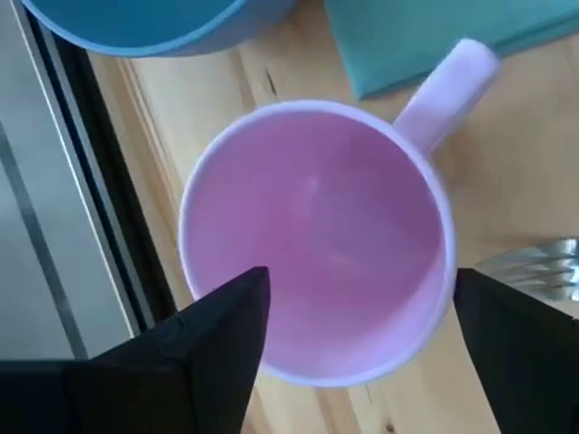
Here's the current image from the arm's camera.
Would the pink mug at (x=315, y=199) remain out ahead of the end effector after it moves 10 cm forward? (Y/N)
N
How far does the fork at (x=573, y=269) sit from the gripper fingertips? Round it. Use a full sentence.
The separation between the fingertips and the fork at (x=573, y=269) measures 12 cm.
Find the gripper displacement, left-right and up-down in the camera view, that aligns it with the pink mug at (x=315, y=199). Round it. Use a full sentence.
For the TCP to aim directly at the pink mug at (x=315, y=199), the required in-plane correction is 2 cm left and 1 cm up.
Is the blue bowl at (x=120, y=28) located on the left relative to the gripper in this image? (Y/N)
Y
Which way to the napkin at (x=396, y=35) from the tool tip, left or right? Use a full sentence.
The side of the gripper that the napkin at (x=396, y=35) is on is the right.
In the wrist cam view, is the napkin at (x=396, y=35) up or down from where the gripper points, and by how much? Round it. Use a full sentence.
To bring the jaws onto the napkin at (x=396, y=35) vertically in the wrist view, the gripper should travel 7 cm up.
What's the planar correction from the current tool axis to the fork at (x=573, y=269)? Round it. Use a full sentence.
Aligning the claw with the fork at (x=573, y=269) in the gripper's frame takes 10 cm right and 3 cm down.
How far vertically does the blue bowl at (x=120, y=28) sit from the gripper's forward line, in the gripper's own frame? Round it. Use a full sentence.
For the arm to point straight at the blue bowl at (x=120, y=28), its up/down shift in the gripper's own frame is 8 cm up.
